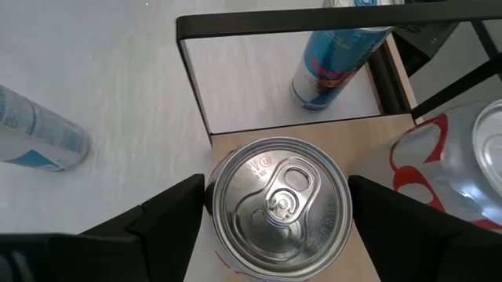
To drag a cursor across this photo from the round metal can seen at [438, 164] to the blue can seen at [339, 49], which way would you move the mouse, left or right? left
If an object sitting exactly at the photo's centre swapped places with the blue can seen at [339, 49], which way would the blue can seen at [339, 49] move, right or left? left
